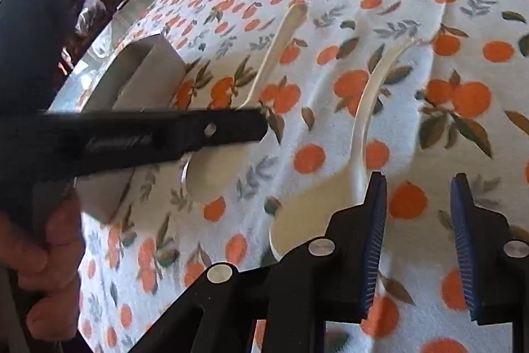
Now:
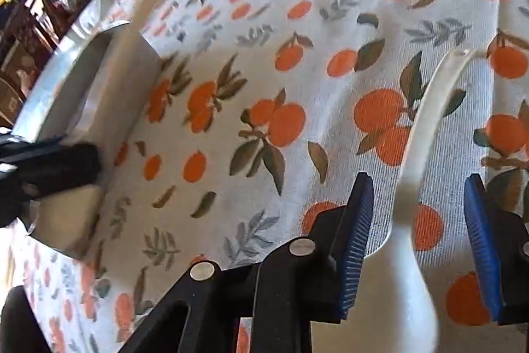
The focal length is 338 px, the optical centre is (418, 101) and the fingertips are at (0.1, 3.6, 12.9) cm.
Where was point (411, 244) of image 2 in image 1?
[363, 163]
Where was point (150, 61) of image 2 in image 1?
[177, 66]
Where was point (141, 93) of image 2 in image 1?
[169, 91]
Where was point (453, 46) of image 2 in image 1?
[407, 37]
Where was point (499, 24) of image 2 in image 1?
[443, 20]
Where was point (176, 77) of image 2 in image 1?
[200, 77]
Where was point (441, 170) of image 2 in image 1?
[390, 117]
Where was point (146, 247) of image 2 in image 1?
[171, 198]
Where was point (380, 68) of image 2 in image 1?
[354, 56]
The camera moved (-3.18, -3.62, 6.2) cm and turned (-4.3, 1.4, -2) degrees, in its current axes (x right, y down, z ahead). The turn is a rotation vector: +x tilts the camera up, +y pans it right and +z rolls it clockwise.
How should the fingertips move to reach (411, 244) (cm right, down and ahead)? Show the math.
In image 1: (363, 163)
Lens distortion: small
With the camera's turn undone = (363, 163) rotated by (4.3, -1.4, 2) degrees = (353, 135)
Parallax in y = 135 - 244 = -109 px
Pixels from centre = 135 - 101 = 34 px
Depth = (focal length * move down - pixels from centre * move ahead) / parallax = (338 * (-3.62) - 34 * 6.2) / (-109) = (-1223.56 - 210.8) / (-109) = -1434.36 / (-109) = 13.2 cm
Right of the camera ~ -0.3 cm
Down from the camera ~ 5.9 cm
Offset = (right, down, depth) - fingertips = (-0.3, 5.9, 13.2) - (0.1, 3.6, 12.9) = (-0.4, 2.3, 0.3) cm
Is that point where the fingertips would close? no
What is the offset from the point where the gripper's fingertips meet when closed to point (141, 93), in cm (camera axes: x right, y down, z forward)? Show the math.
In image 1: (169, 91)
Lens distortion: too large to triangulate
Depth by eye ~ 21.6 cm
Right of the camera ~ -23.7 cm
Down from the camera ~ -0.7 cm
Offset = (right, down, depth) - fingertips = (-23.7, -0.7, 21.6) - (0.1, 3.6, 12.9) = (-23.8, -4.3, 8.7) cm
Is that point where the fingertips would close? no
